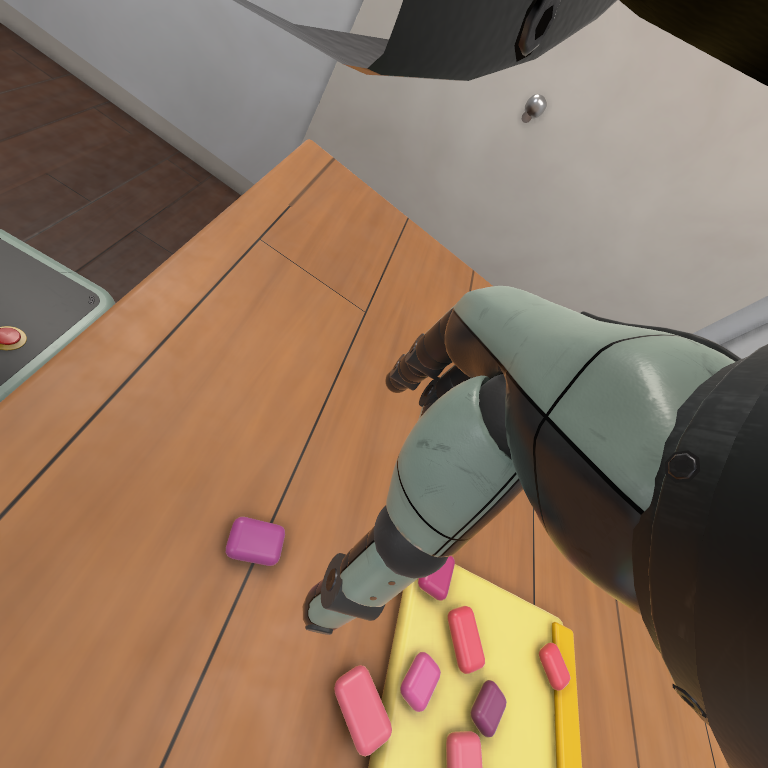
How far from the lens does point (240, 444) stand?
0.330 m

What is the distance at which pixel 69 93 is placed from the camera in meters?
1.307

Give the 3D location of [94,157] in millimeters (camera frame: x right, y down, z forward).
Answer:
(-916, -717, 1243)

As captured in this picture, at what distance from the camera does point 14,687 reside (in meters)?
0.205

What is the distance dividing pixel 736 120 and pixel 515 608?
4.420ft

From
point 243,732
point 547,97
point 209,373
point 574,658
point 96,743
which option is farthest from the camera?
point 547,97

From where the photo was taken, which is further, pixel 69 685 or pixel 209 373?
pixel 209 373

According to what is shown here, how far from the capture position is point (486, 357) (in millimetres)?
100

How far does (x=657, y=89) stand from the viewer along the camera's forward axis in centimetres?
100.8

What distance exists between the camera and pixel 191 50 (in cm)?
121.3

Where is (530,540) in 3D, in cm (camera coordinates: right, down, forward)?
(17.4, 18.6, 46.7)

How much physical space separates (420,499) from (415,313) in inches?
18.78

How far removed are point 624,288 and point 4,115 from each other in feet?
6.663

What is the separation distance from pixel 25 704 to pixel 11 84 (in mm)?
1756

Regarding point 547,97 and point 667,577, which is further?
point 547,97

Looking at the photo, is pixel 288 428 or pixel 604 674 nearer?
pixel 288 428

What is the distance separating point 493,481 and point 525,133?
4.437 ft

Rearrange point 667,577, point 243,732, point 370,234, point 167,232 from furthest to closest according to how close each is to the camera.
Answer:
point 167,232, point 370,234, point 243,732, point 667,577

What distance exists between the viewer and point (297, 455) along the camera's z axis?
13.94 inches

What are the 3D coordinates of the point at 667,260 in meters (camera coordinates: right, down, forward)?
(0.940, -0.410, 1.302)

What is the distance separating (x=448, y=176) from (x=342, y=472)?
3.965 ft

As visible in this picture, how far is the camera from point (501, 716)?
313mm

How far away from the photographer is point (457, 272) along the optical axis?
67.6 cm
